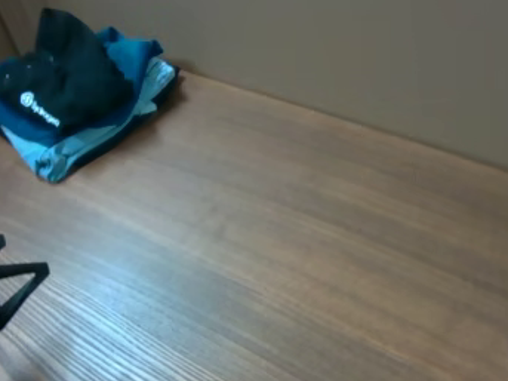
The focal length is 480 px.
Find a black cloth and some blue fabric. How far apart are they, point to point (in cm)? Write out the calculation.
Black cloth: at (74, 80), depth ≈ 77.6 cm
Blue fabric: at (134, 52), depth ≈ 83.3 cm
Offset across the image ≈ 10.7 cm
Depth offset = 83.3 − 77.6 = 5.7 cm
Straight-line distance = √(offset across the image² + depth offset²) = √(10.7² + 5.7²) = 12.1 cm
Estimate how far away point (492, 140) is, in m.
0.728
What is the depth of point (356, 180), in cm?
76.0
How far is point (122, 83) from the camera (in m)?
0.790
